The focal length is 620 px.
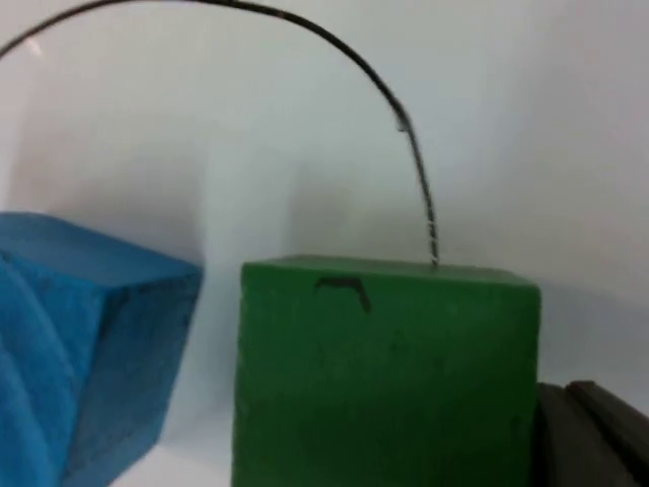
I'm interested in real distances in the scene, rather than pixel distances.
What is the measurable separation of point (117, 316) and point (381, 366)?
54mm

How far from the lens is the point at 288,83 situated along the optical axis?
15.8cm

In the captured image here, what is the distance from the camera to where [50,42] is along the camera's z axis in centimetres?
16.8

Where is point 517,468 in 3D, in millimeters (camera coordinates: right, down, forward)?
(30, 32, 97)

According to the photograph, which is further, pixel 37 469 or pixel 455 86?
pixel 455 86

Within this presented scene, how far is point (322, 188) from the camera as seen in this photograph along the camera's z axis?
0.514 ft

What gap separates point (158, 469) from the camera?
16.7cm

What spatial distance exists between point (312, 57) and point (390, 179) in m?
0.04

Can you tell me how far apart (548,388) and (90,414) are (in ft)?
0.28

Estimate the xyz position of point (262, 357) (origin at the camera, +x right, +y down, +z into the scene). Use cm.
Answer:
(-1.0, 1.6, 10.1)

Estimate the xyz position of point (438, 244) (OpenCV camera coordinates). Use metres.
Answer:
(0.028, -0.004, 0.152)

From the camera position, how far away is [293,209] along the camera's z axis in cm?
15.8

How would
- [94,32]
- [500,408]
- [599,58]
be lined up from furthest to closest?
1. [94,32]
2. [599,58]
3. [500,408]

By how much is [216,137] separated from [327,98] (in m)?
0.03

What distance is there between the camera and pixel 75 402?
114mm

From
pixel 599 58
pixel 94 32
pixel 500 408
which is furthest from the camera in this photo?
pixel 94 32

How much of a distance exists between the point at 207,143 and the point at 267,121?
1.7cm

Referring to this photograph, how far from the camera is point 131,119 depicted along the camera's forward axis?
0.17 m

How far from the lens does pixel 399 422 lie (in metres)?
0.10

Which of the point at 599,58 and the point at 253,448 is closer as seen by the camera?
the point at 253,448

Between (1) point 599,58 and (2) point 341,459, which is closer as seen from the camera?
(2) point 341,459

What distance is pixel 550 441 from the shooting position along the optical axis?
0.10 m

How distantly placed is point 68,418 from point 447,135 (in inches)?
4.11
